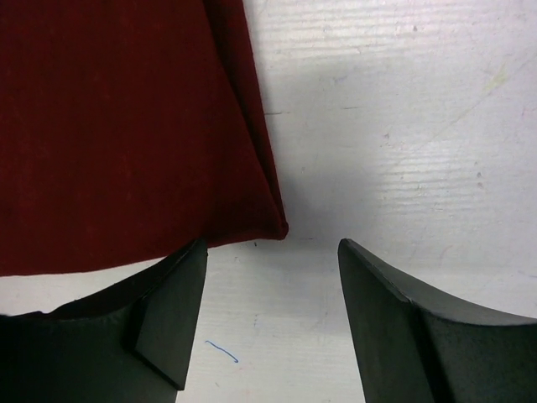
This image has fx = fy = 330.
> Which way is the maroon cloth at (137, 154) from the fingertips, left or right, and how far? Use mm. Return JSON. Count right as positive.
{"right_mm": -64}
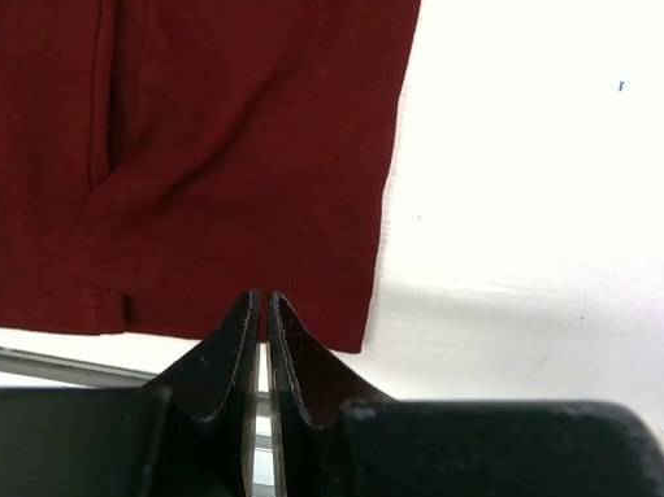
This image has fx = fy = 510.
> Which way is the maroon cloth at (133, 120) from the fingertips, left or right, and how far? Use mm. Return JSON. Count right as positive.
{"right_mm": -55}
